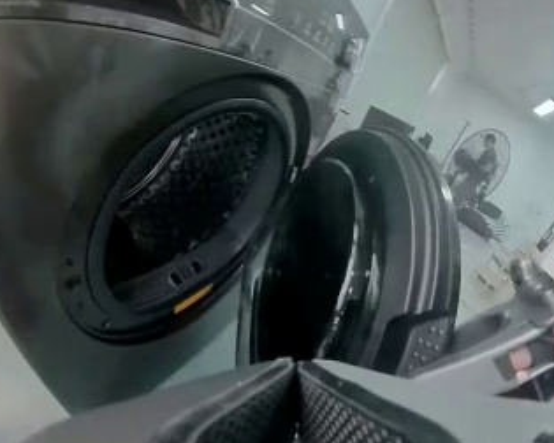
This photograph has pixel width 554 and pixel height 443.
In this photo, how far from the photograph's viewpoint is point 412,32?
2576 mm

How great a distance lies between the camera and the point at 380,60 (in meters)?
2.500

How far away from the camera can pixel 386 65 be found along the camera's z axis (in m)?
2.639

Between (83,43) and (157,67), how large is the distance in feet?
0.202

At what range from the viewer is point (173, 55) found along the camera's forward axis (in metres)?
0.189

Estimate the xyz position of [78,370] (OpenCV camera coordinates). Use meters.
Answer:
(-0.288, 0.209, 0.300)

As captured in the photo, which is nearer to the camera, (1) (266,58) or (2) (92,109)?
(2) (92,109)

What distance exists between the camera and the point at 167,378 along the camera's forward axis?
605 millimetres

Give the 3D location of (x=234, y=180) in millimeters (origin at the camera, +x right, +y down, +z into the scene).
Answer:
(-88, -86, 541)

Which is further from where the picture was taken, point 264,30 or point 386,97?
point 386,97

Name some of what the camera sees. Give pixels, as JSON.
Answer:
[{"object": "grey washing machine", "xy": [50, 53]}]

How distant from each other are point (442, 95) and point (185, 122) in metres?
6.317

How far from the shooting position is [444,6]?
2.455 metres

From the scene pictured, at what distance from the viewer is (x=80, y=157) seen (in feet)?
0.599

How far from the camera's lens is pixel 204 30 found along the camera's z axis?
0.194 meters

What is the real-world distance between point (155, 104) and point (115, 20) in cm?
7.8

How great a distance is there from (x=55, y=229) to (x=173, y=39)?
0.187m

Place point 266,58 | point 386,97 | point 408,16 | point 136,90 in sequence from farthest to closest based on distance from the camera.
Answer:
point 386,97 → point 408,16 → point 266,58 → point 136,90
